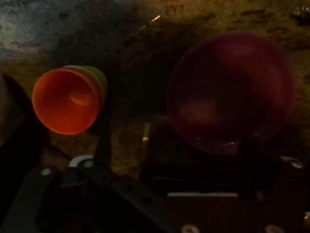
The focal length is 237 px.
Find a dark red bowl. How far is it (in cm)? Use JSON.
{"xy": [231, 90], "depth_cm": 37.0}
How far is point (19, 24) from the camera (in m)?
0.368
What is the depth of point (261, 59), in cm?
35.0
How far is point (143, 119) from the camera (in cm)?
39.8
